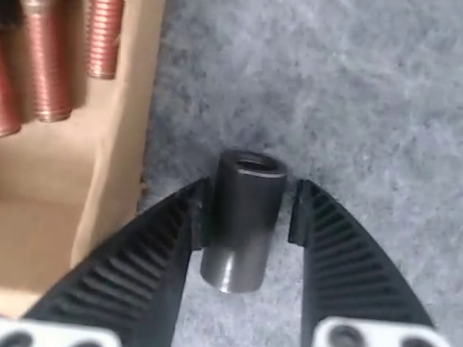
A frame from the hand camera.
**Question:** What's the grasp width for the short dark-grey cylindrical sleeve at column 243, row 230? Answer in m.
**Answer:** 0.017 m.

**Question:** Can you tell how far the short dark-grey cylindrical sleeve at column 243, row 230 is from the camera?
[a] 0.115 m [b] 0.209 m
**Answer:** a

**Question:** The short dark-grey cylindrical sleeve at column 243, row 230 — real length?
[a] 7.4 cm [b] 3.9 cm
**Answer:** b

